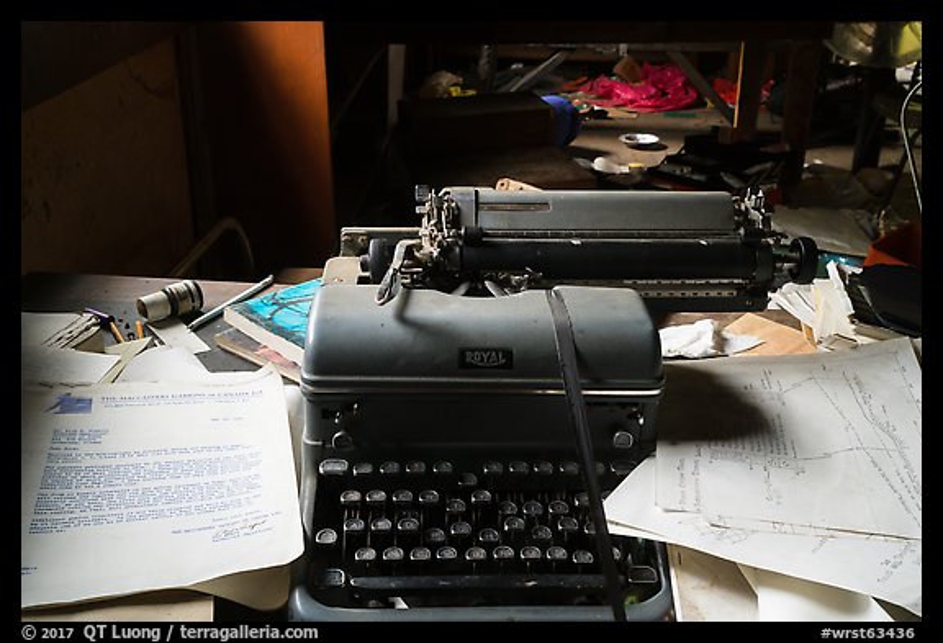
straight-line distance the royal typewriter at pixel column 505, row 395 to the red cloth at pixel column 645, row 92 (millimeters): 2996
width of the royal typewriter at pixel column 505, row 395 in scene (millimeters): 461
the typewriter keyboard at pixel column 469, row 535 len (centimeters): 27.6
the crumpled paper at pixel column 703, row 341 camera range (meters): 1.411
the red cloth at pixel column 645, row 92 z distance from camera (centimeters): 403.5
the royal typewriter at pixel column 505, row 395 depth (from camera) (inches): 45.7
